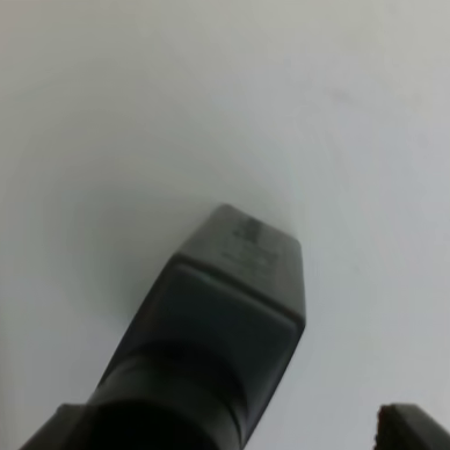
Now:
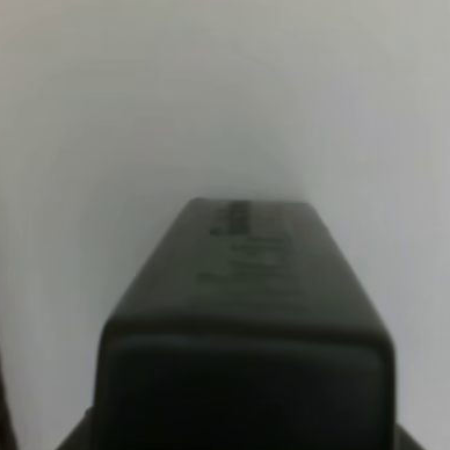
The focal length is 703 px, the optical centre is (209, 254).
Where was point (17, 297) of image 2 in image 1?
out of view
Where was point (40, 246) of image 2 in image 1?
[18, 264]
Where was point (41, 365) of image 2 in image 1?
[13, 358]
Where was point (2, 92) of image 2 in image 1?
out of view
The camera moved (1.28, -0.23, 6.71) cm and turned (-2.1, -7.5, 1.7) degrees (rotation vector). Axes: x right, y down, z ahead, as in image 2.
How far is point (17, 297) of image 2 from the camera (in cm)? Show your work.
In image 1: out of view, so can't triangulate
Depth ≈ 20.8 cm
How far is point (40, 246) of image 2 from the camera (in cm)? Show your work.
In image 1: (18, 264)
Lens distortion: small
With the camera's turn undone = (18, 264) rotated by (2.1, 7.5, -1.7) degrees = (114, 242)
Disparity in x = 114 - 40 = 74 px
Pixels from centre = 114 - 209 = -95 px
Depth = (focal length · move right - pixels from centre · move ahead) / disparity = (703 · 1.28 - (-95) · 6.71) / 74 = (899.84 - (-637.45)) / 74 = 1537.29 / 74 = 20.8 cm
